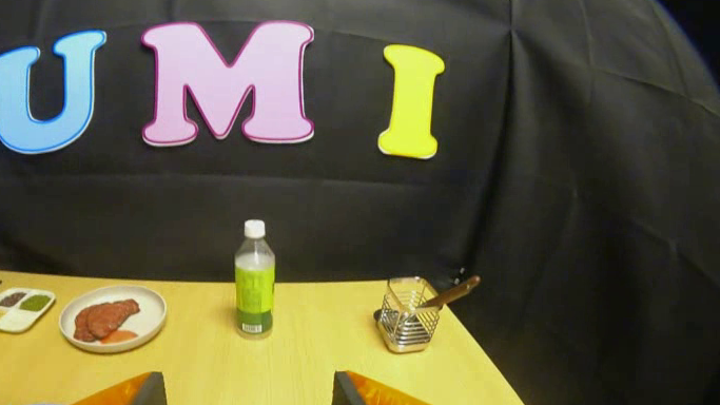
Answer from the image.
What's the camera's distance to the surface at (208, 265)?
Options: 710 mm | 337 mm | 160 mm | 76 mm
710 mm

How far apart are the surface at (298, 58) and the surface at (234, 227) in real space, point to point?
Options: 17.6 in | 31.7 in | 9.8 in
17.6 in

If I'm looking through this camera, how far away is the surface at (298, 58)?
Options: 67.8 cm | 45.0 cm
67.8 cm

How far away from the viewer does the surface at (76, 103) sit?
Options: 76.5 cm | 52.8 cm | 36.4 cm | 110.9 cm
52.8 cm

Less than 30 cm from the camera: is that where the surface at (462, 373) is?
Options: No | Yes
No

